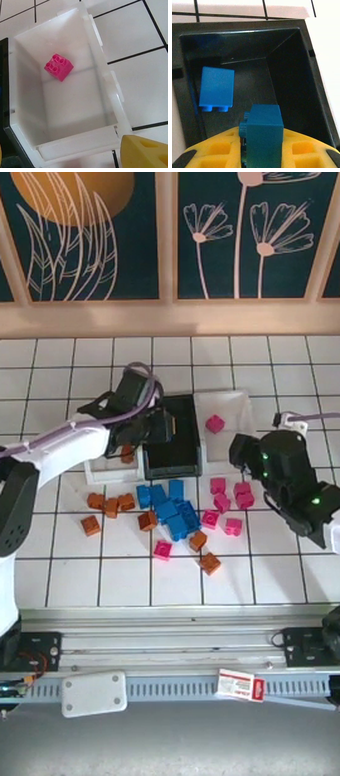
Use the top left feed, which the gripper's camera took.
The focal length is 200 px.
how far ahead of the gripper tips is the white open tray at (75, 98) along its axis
17.2 cm.
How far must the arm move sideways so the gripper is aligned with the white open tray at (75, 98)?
Should be 2.7 cm right.
